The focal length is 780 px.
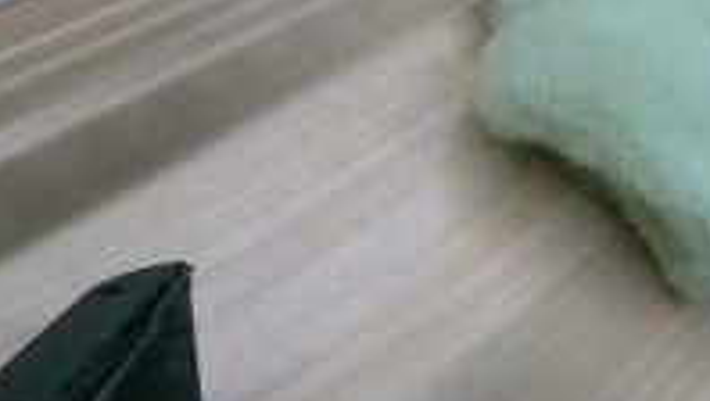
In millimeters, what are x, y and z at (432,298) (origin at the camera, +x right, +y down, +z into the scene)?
(13, 16, 126)

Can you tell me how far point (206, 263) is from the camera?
12.3cm

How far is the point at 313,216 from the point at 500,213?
34mm

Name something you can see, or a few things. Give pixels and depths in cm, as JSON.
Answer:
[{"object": "plain mitten", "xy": [690, 59], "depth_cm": 12.9}]

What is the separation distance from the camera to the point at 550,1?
0.144 metres

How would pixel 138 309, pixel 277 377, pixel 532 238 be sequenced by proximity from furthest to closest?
pixel 532 238 > pixel 277 377 > pixel 138 309

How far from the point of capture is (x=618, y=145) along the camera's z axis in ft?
0.415

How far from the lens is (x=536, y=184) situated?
0.473 ft

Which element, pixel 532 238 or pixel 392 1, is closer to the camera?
pixel 532 238

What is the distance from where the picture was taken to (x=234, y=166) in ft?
0.439

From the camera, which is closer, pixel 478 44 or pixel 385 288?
pixel 385 288

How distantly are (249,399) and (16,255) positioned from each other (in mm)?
40

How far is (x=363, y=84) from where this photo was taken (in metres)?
0.149

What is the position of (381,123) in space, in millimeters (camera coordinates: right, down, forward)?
(5, -14, 145)

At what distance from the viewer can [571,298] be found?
0.132 m

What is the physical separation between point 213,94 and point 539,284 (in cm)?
6.6

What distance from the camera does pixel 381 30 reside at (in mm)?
158
